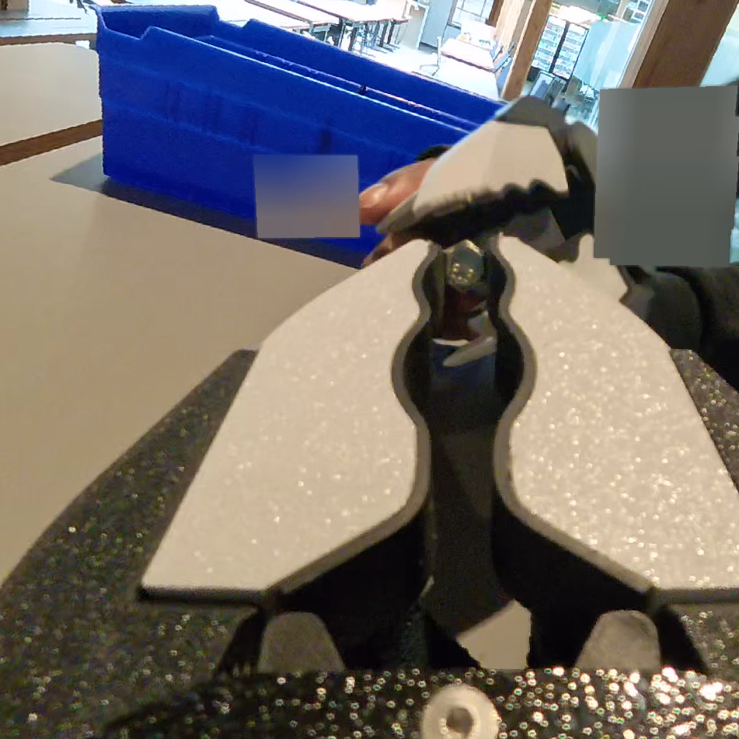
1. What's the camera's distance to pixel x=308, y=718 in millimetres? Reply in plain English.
Around 55 millimeters.
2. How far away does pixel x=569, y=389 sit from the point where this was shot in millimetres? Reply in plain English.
Pixel x=569, y=389 sits about 87 millimeters away.
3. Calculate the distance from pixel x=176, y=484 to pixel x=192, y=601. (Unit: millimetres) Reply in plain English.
It's about 16 millimeters.
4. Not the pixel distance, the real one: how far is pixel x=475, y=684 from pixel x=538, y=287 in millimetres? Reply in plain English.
About 70 millimeters, straight-line.
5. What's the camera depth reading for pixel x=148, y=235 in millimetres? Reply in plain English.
The camera is 377 millimeters from pixel x=148, y=235.
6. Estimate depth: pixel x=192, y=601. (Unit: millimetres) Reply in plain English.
The depth is 69 millimeters.
